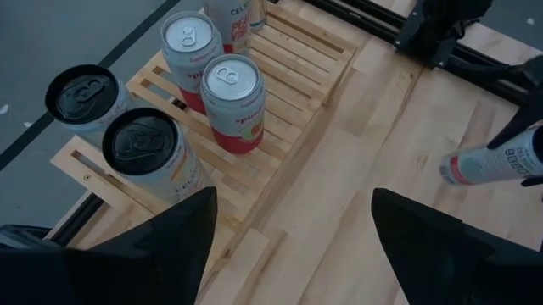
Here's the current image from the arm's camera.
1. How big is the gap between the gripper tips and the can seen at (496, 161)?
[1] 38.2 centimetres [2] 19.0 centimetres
[1]
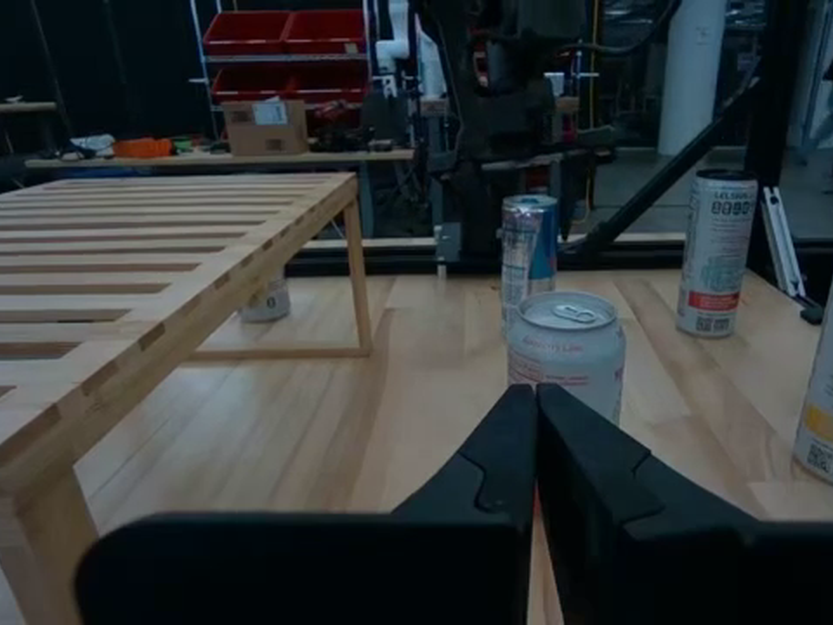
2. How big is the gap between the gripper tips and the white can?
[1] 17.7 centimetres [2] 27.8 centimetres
[1]
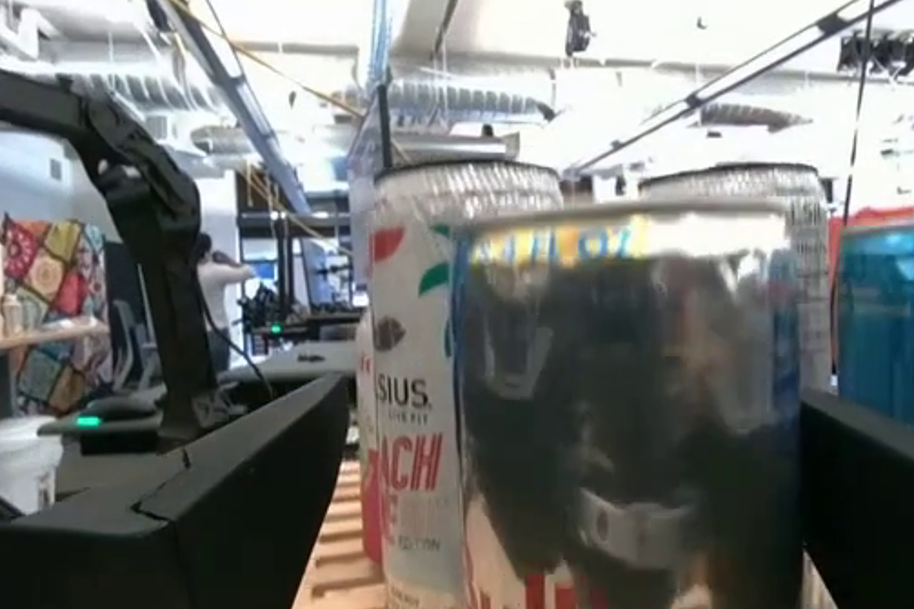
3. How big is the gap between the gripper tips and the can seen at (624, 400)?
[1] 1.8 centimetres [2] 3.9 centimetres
[2]
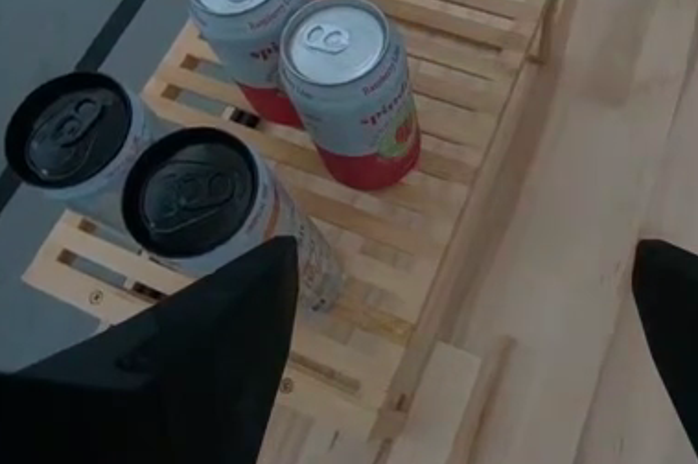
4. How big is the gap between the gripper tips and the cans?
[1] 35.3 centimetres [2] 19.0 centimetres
[2]
